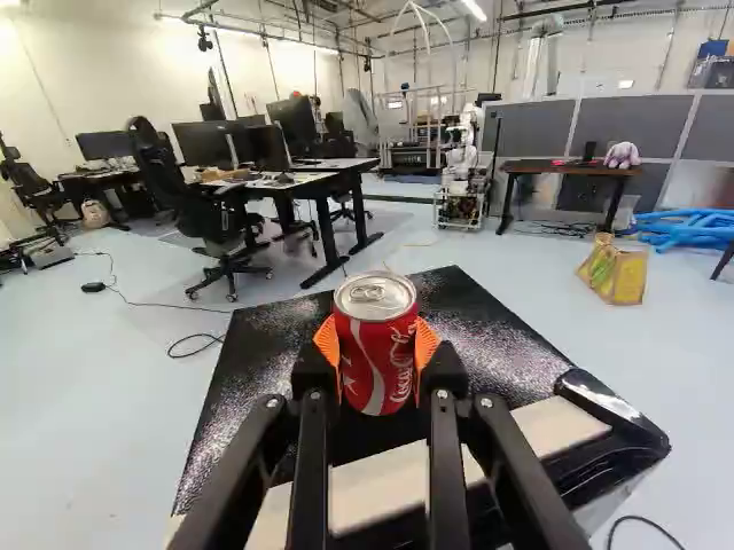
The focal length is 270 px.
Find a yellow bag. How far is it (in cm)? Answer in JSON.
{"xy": [613, 272], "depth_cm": 171.7}
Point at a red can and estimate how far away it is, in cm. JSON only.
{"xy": [375, 306], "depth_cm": 17.7}
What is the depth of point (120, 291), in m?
2.275
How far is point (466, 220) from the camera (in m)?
2.890
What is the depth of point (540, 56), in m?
2.916
